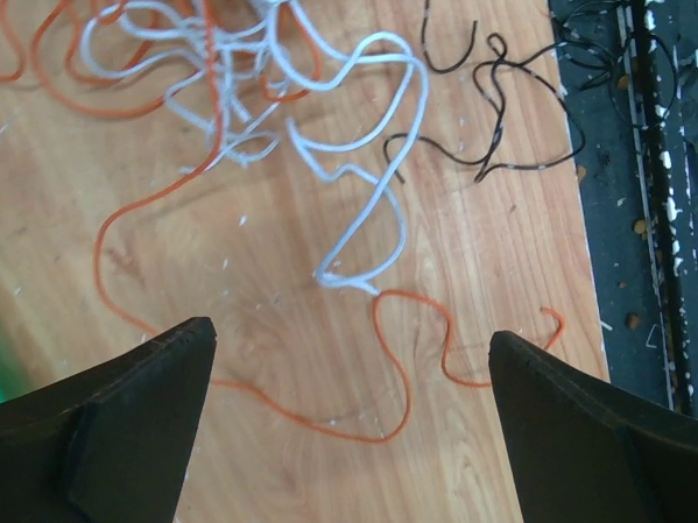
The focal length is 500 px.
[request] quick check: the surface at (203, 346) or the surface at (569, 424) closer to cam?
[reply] The surface at (569, 424).
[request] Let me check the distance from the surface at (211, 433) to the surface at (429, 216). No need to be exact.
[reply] 151 mm.
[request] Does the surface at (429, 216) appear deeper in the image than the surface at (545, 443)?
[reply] Yes.
